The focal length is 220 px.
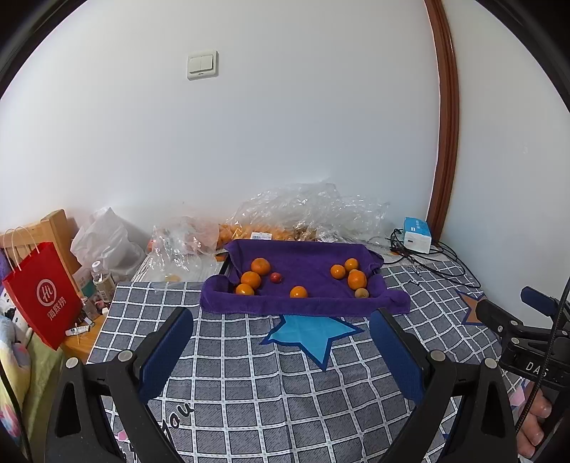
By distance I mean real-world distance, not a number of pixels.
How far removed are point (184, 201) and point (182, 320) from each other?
1.969ft

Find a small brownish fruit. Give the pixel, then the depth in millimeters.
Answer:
(362, 293), 388 millimeters

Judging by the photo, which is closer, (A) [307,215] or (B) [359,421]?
(B) [359,421]

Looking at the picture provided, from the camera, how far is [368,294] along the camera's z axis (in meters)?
0.388

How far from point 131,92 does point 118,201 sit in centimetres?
36.4

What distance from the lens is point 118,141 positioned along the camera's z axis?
1.594 ft

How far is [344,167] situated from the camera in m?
0.605

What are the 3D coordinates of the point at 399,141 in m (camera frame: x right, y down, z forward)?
(0.376, -0.336, 0.570)

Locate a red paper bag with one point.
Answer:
[41,292]

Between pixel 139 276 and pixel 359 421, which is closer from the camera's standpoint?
pixel 359 421

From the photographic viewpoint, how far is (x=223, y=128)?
523mm

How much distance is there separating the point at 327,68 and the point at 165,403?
0.804 m

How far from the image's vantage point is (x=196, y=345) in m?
0.302

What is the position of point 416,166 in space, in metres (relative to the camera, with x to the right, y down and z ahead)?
(0.460, -0.274, 0.611)

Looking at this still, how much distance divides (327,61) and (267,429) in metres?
0.795

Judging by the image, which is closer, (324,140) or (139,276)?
(139,276)

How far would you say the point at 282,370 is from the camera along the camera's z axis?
27.6 centimetres

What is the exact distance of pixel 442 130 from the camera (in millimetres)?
526

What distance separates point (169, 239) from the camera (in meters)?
0.476

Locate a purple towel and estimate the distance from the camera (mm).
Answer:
(306,267), 491 mm

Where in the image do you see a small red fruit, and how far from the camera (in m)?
(275,277), 0.438 m
